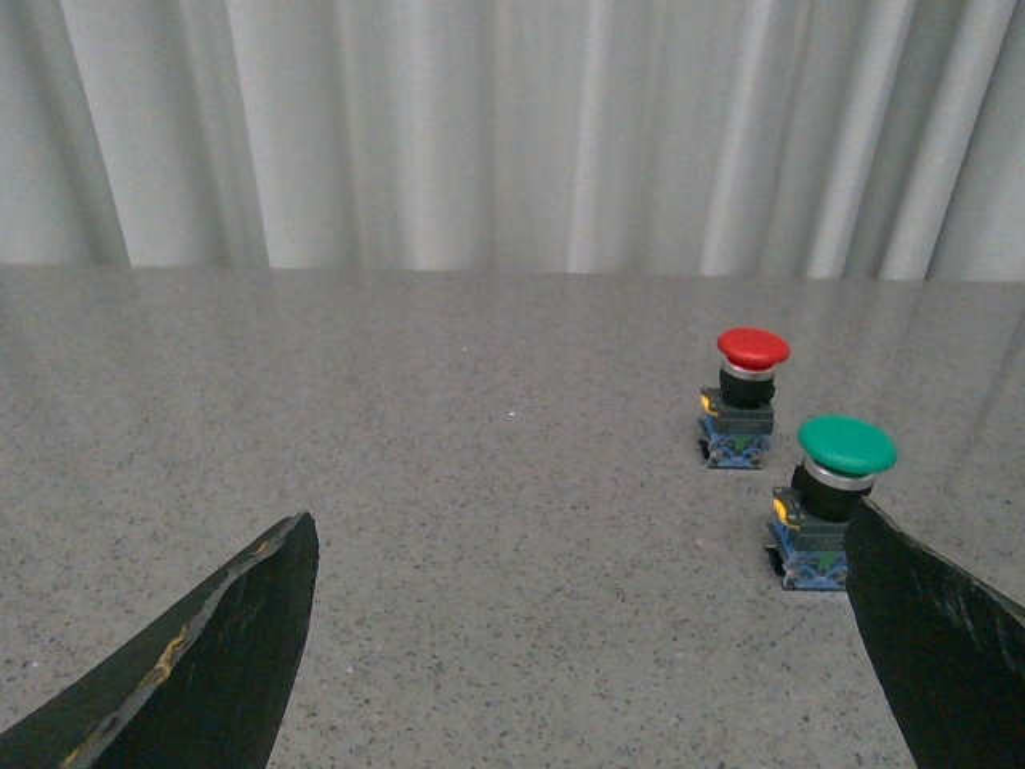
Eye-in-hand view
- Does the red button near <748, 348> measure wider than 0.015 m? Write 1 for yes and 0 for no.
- 1
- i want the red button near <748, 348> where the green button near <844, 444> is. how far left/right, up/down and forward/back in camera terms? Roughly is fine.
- 0.01 m right, 0.05 m down, 0.08 m back
